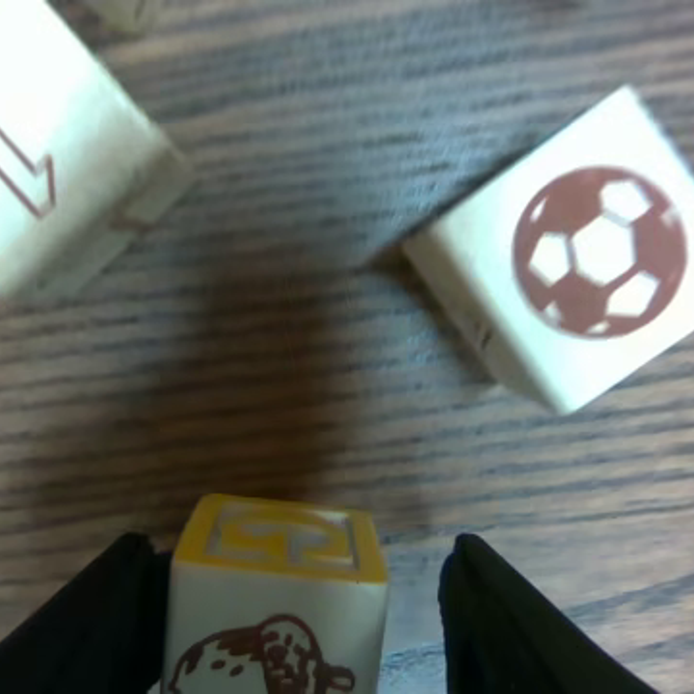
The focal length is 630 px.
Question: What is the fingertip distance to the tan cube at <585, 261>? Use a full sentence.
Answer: The tan cube at <585, 261> lies roughly 6.1 cm from the fingertips.

